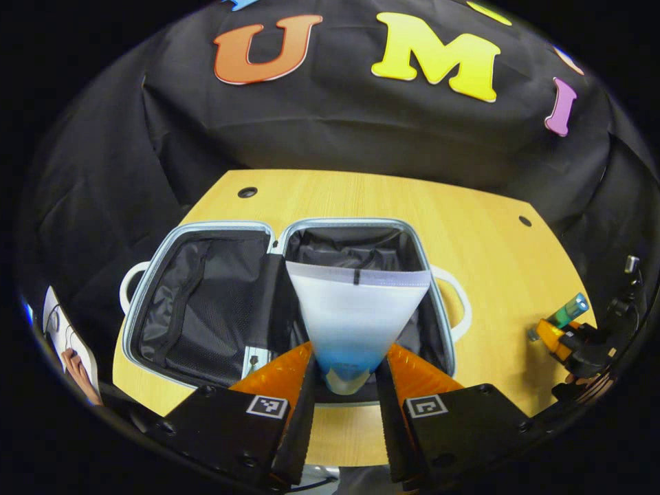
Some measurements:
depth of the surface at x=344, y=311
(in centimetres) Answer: 7.7 centimetres
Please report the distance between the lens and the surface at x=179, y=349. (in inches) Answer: 8.3 inches
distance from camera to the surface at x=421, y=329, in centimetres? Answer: 27.0 centimetres
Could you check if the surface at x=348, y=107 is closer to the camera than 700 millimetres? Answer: yes
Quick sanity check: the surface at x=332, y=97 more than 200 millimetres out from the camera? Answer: yes
